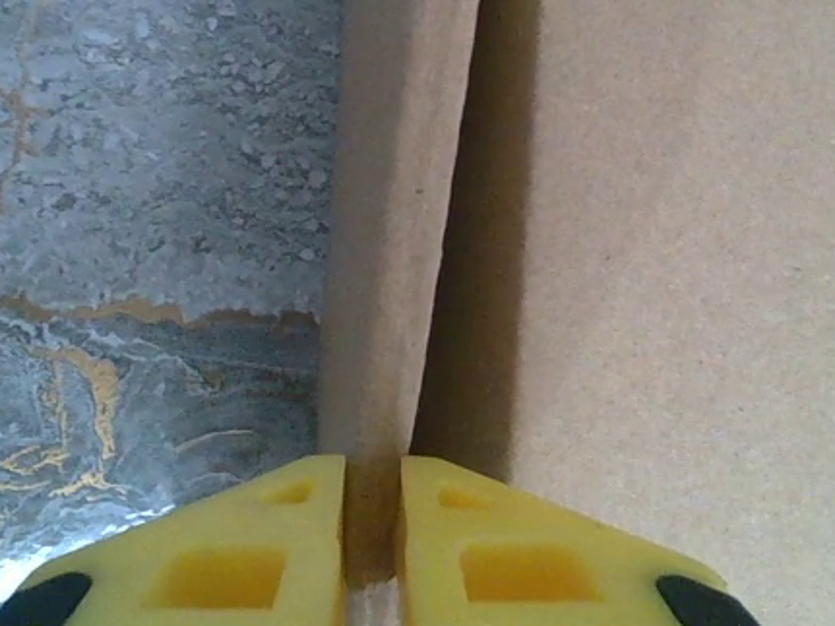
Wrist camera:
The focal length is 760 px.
If you want to line up with the box at (649, 256), is it a left or a right move?
Answer:
Right.
Point the gripper at the box at (649, 256): going by the camera picture, up or down?
Answer:
Up.
Along the approach direction, how far is the box at (649, 256) past the fingertips? Use meters. Roughly is fine.
Answer:
0.02 m.
